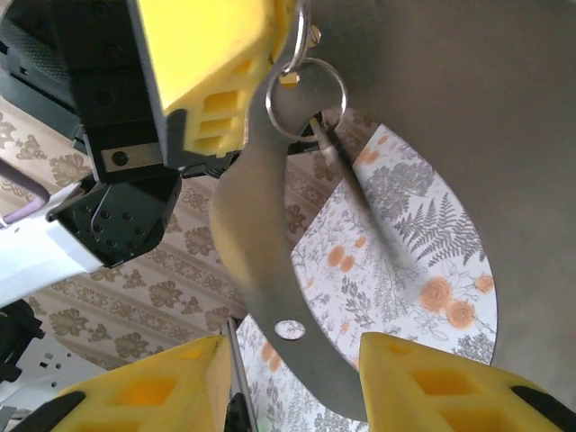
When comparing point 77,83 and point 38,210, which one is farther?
point 38,210

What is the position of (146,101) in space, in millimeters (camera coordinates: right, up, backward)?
(-58, 46, -140)

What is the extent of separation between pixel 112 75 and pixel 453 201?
1.359ft

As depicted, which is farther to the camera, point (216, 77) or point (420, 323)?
point (420, 323)

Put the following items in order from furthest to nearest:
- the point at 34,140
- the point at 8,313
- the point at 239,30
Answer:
the point at 34,140 > the point at 8,313 > the point at 239,30

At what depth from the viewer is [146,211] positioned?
0.226 meters

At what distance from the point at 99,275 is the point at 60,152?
0.248 m

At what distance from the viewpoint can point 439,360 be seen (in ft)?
0.240

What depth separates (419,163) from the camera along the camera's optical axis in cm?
53.6

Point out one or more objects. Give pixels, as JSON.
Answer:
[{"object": "keyring", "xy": [261, 261]}]

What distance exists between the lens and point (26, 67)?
186 mm

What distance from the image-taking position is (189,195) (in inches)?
27.66

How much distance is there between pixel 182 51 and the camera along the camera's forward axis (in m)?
0.082

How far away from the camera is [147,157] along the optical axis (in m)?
0.153

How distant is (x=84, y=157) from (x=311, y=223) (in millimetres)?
445

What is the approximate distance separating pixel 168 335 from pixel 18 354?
44.8 centimetres

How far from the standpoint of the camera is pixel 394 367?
70 millimetres

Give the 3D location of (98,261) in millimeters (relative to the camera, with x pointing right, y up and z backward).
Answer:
(-136, -32, -247)
